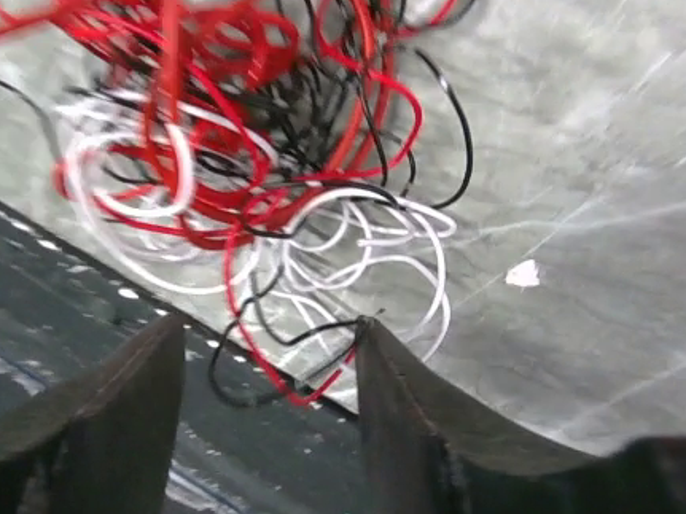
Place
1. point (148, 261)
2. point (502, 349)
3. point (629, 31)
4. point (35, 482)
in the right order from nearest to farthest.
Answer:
point (35, 482) < point (629, 31) < point (502, 349) < point (148, 261)

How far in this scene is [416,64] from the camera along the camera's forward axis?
7.10 inches

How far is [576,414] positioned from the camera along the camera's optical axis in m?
0.200

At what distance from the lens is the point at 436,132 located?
184 mm

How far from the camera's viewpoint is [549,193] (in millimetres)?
182

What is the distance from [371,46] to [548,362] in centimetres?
10.8

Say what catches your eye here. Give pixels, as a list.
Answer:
- cables (247, 142)

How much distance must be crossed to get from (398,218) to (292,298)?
1.84 inches

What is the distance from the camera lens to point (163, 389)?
4.78 inches

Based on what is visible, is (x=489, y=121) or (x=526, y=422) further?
(x=526, y=422)

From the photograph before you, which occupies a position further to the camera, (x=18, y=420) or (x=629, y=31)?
(x=629, y=31)

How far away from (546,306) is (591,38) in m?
0.076

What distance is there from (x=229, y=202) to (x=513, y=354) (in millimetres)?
99

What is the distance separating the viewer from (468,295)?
19.7 centimetres

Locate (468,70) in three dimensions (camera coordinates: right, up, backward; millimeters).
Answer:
(35, 52, -177)

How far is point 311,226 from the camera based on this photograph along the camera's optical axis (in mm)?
203

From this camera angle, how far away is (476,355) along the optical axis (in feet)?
0.664

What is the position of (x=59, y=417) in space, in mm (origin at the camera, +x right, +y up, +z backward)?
(-38, -22, -81)
